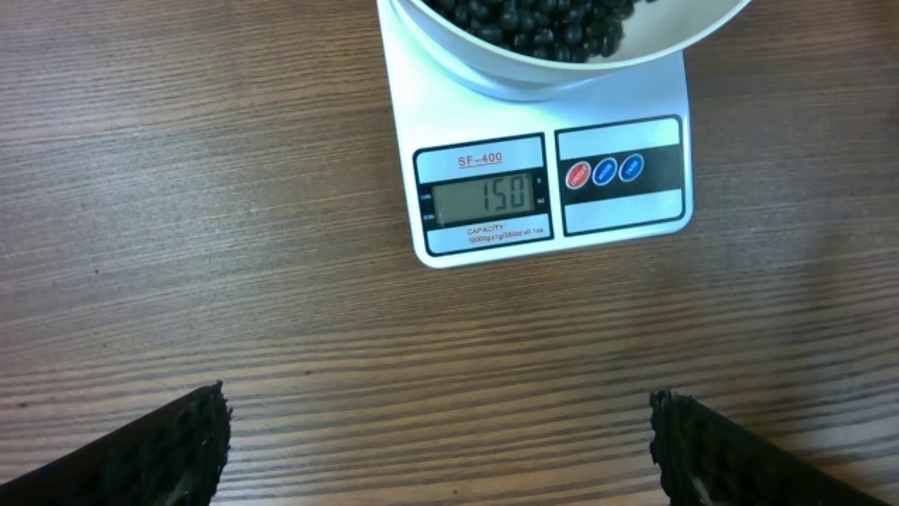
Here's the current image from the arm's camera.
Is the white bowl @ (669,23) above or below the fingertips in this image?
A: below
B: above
B
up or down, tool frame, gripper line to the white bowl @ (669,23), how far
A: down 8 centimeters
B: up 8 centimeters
B
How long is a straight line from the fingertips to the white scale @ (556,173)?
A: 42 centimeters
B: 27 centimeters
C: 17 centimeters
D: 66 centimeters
C
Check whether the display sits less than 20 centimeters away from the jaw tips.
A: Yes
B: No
A
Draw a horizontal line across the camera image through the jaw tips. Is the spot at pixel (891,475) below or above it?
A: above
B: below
B
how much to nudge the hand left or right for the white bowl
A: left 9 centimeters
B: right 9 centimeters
B
